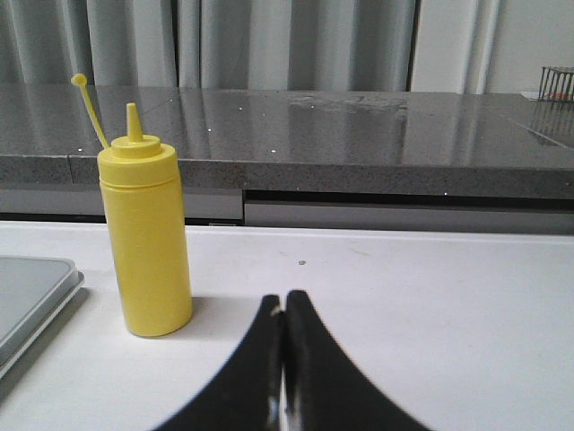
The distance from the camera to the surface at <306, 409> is 6.7 cm.
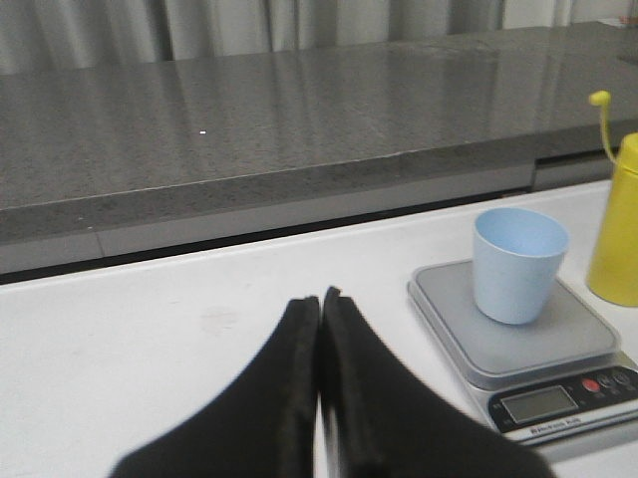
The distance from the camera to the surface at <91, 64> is 105.0 cm.
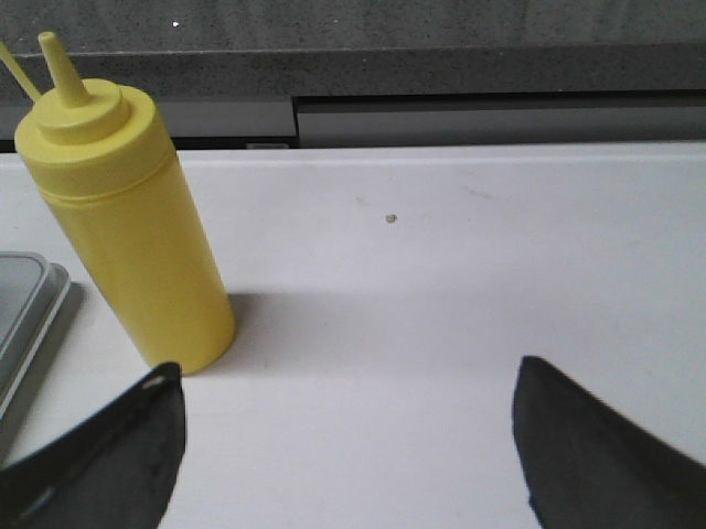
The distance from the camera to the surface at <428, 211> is 43.0 cm.
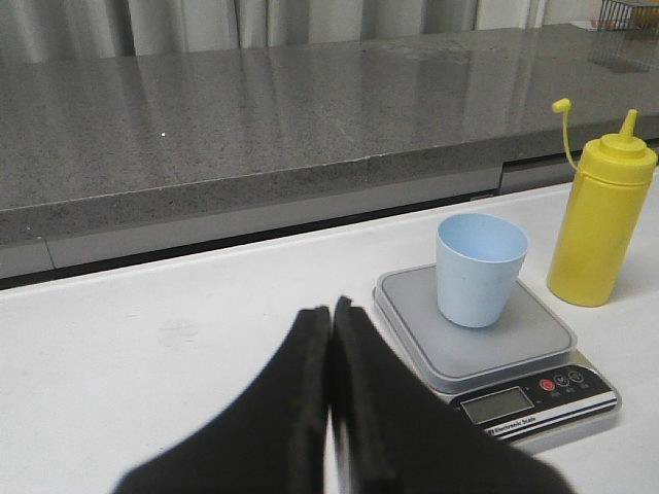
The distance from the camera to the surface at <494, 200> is 72.4 cm.
